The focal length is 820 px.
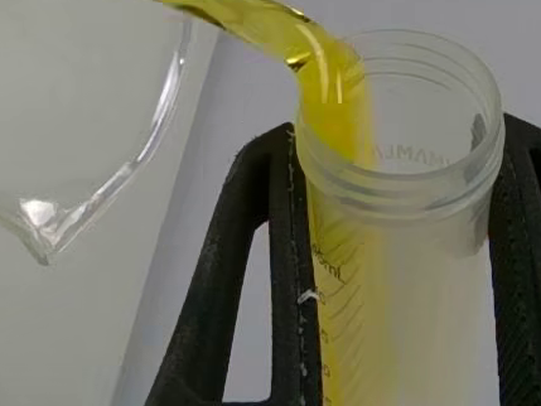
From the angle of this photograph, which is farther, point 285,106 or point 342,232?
point 285,106

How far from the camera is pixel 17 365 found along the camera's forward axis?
31.0 centimetres

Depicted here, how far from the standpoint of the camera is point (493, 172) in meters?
0.14

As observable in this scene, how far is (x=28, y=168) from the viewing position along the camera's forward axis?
297 mm

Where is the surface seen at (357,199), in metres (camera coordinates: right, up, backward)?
(0.015, 0.001, -0.143)

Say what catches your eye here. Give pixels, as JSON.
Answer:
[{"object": "clear test tube", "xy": [400, 289]}]

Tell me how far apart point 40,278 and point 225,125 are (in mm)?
142

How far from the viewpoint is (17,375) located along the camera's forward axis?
1.022 ft

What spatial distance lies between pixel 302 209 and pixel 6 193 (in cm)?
17.1

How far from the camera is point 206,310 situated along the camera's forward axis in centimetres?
12.4

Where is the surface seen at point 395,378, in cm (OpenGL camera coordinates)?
(2.6, -3.6, -17.0)

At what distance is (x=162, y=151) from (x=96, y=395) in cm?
11.4

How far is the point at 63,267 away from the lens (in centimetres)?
32.8

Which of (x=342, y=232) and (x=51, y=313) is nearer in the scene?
(x=342, y=232)

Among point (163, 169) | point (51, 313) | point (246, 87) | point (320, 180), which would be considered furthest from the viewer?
point (246, 87)

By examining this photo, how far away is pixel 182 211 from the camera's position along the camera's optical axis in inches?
16.33

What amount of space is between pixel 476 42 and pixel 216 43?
0.14 metres

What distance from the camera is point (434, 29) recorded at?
405 mm
